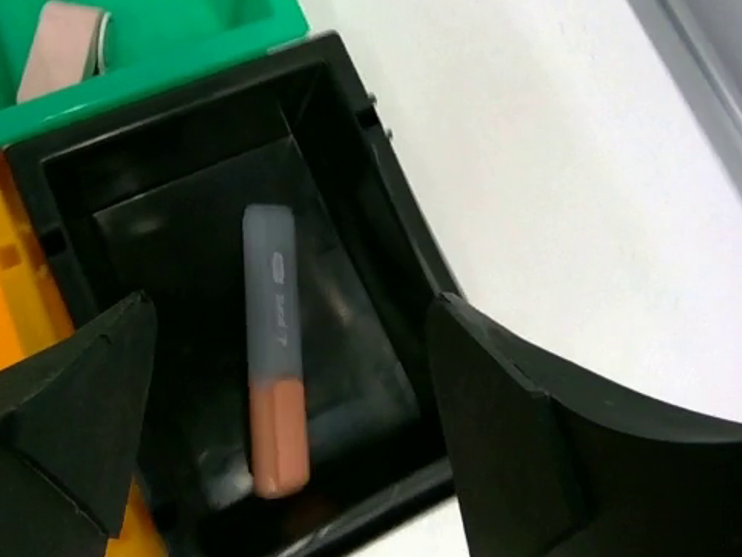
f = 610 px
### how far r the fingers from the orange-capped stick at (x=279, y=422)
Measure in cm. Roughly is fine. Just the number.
11

